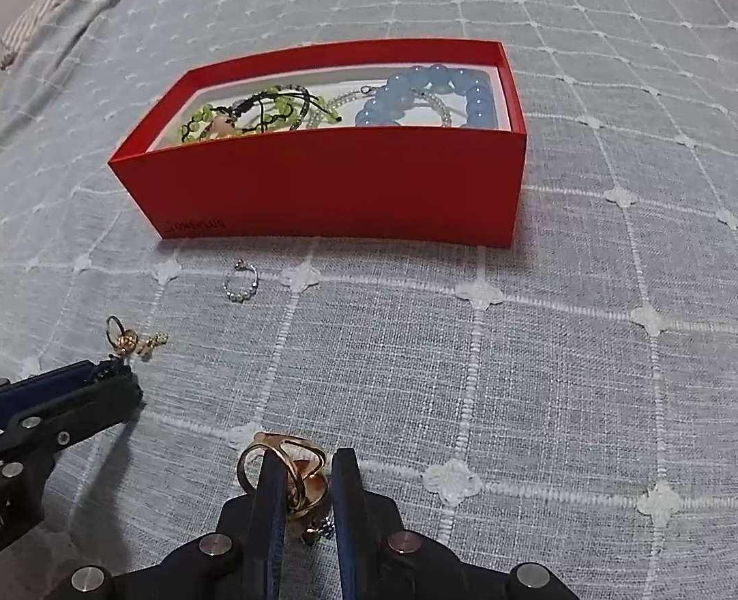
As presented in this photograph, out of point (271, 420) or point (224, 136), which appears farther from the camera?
point (224, 136)

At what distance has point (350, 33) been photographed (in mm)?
358

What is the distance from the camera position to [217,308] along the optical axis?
0.564 feet

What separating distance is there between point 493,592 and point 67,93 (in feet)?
2.739

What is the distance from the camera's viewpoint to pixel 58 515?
0.123 m

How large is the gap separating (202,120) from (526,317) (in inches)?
6.97

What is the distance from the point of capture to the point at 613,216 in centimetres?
17.1

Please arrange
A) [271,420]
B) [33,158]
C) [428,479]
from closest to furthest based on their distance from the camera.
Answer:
[428,479] < [271,420] < [33,158]

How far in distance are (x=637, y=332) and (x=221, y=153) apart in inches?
6.90

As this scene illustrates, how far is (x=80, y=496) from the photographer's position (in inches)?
5.02

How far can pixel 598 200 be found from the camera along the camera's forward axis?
0.585 ft

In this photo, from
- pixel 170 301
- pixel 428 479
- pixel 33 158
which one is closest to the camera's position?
pixel 428 479

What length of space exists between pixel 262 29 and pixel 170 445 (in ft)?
1.595

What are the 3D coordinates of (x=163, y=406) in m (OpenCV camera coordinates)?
(-0.082, 0.041, 0.148)

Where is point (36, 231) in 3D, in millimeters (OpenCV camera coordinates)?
(-263, -66, 257)

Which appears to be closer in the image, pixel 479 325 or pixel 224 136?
pixel 479 325

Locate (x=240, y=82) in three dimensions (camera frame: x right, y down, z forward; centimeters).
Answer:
(-6.9, -12.8, 21.1)

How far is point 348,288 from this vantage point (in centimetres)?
16.6

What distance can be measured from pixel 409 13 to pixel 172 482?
47.6cm

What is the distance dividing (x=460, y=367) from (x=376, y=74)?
0.150 meters

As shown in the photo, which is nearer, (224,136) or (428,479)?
(428,479)

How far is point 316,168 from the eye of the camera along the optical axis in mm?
155

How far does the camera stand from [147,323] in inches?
6.90
